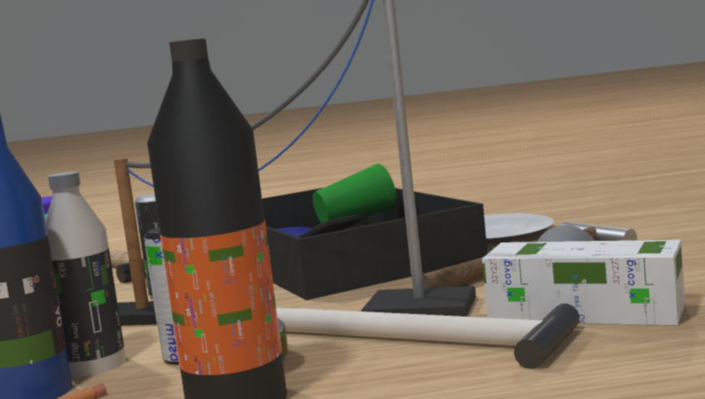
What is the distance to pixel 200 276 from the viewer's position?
74.7 centimetres

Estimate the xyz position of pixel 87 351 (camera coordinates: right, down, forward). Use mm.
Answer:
(-263, 150, 921)

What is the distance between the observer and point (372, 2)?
0.977 meters

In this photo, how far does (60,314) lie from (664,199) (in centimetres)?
99.3

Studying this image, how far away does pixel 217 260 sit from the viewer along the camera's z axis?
2.445ft

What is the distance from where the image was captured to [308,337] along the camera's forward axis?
971 millimetres

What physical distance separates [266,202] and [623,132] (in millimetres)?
1324

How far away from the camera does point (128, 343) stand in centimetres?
102.1

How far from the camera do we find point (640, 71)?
5366mm

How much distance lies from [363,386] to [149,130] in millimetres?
4466

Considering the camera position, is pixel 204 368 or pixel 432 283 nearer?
pixel 204 368

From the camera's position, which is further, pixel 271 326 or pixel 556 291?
pixel 556 291

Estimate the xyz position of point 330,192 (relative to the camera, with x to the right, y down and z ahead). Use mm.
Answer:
(-32, -10, 1346)

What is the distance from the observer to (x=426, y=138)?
114.78 inches

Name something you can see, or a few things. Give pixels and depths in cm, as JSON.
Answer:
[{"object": "hammer", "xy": [444, 328], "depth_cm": 89.0}, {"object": "bottle", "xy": [214, 237], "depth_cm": 74.2}]

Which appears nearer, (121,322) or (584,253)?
(584,253)

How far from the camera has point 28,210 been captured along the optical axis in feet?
2.765

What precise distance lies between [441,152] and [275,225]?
1073 mm
